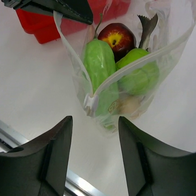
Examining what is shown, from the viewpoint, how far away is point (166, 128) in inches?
14.40

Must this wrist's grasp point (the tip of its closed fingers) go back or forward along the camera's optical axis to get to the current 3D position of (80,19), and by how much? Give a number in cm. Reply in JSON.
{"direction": "forward", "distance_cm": 3.8}

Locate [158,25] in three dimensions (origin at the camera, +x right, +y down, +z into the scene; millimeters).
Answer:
(94, -111, 246)

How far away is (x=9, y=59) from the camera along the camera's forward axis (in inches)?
15.89

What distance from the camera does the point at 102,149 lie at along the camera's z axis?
348mm

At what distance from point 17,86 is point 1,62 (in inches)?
3.25

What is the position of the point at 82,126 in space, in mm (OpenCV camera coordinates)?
(-34, 65, 361)

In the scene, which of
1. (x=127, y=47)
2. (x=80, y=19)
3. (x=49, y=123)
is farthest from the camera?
(x=49, y=123)

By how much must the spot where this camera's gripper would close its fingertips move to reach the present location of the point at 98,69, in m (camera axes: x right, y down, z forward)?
(0.003, -0.057, 0.051)

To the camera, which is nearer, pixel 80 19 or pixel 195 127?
pixel 80 19

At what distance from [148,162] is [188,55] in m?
0.444

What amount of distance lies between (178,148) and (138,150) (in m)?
0.328

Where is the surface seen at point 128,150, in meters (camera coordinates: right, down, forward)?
(0.020, 0.034, 0.103)

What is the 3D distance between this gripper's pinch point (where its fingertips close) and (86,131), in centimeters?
21.8

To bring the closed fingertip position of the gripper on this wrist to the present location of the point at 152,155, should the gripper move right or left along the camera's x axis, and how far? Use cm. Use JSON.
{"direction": "right", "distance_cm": 2.5}

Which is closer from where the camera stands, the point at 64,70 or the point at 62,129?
the point at 62,129

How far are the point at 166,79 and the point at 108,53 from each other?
248 mm

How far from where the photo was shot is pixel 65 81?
39.1 centimetres

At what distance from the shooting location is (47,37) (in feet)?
1.283

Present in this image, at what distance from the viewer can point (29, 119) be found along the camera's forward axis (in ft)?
1.186

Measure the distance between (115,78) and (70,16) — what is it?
0.090 metres

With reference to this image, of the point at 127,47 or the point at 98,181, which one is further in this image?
the point at 98,181

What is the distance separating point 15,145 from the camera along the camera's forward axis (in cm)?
34.5

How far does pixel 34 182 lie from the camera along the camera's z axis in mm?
62

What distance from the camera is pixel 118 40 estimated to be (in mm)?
277

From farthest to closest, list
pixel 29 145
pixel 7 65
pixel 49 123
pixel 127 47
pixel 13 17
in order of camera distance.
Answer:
pixel 13 17 > pixel 7 65 > pixel 49 123 > pixel 127 47 > pixel 29 145

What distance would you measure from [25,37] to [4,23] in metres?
0.078
